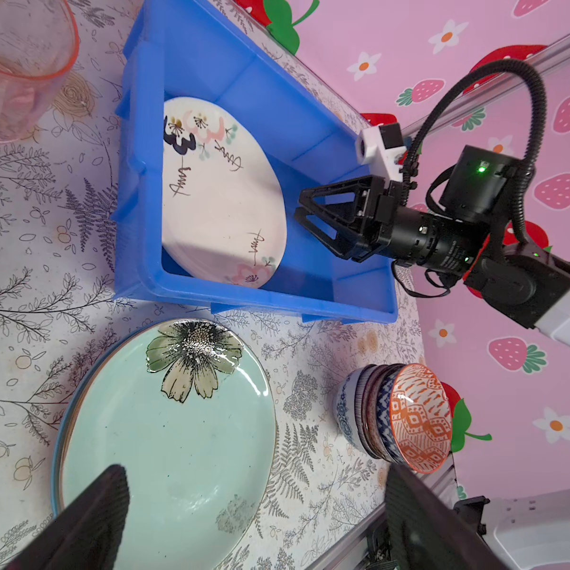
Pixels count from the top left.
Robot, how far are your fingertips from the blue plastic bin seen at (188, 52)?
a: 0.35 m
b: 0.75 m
a
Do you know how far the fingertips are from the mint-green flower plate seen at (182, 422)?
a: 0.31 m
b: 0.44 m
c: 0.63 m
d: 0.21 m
d
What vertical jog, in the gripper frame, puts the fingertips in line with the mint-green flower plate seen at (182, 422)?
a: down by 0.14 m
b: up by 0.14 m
a
